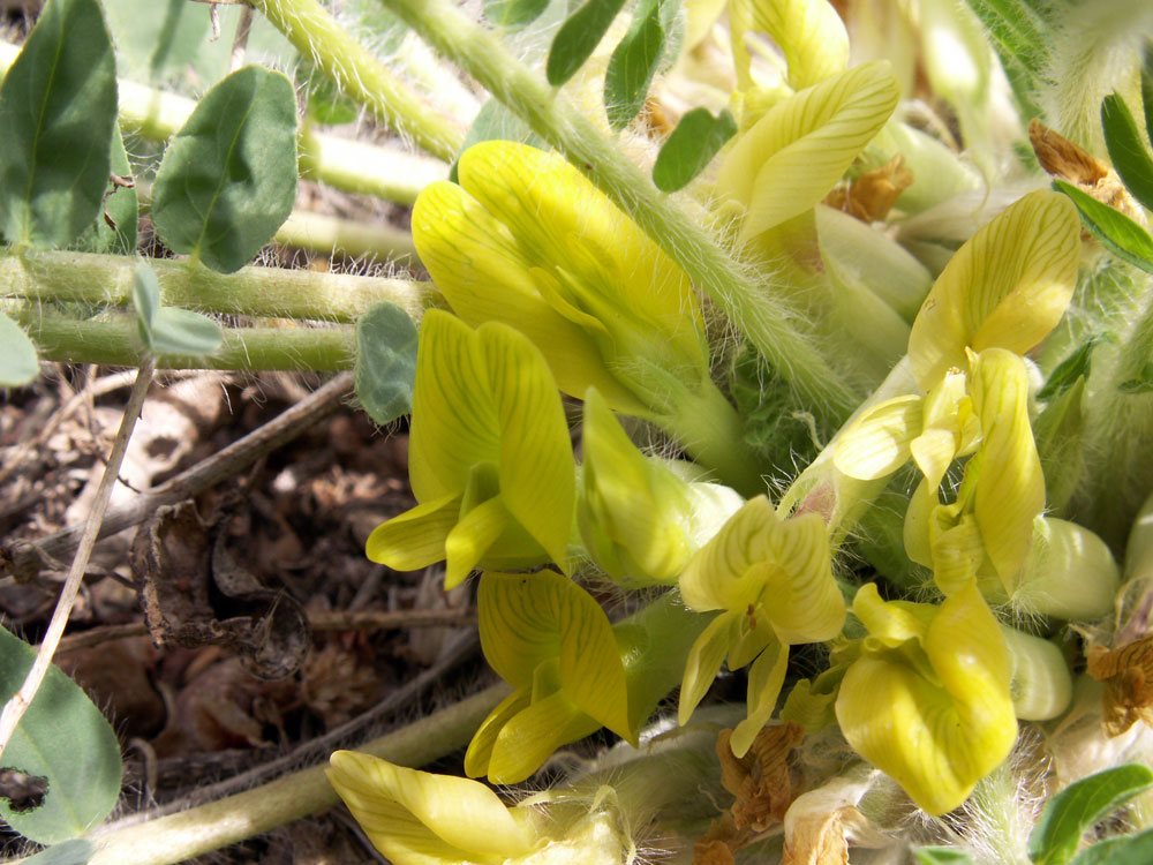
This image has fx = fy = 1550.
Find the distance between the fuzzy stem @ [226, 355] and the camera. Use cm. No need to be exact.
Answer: 11 cm from the camera.
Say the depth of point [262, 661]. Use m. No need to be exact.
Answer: I'd say 0.12 m.
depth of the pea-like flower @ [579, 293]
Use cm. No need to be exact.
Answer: Its depth is about 10 cm.
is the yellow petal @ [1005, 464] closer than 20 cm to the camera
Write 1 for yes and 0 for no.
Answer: 1
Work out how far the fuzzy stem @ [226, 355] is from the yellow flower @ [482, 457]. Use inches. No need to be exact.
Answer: 1 in or so.
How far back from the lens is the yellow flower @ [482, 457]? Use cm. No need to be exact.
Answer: Depth: 10 cm.
